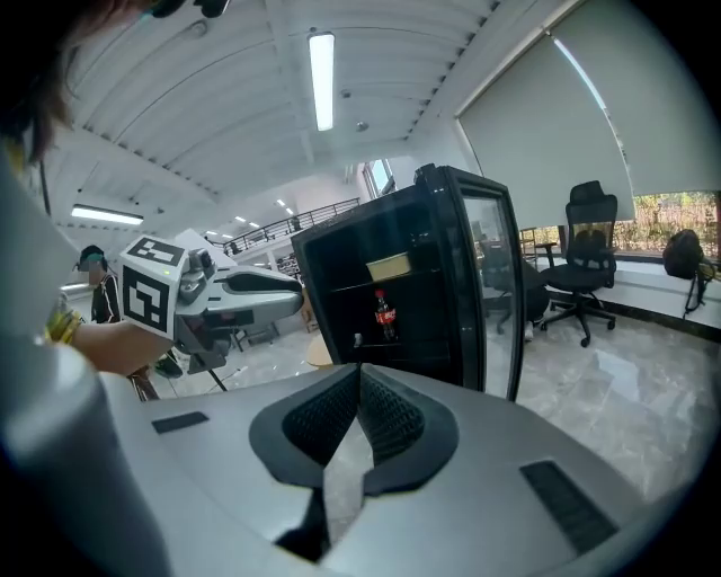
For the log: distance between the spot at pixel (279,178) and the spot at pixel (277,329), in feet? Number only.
8.3
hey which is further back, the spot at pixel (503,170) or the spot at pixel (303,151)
spot at pixel (303,151)
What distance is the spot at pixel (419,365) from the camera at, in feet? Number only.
2.1
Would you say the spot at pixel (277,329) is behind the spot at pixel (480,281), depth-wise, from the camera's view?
Yes.
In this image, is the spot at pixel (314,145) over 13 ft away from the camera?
No.
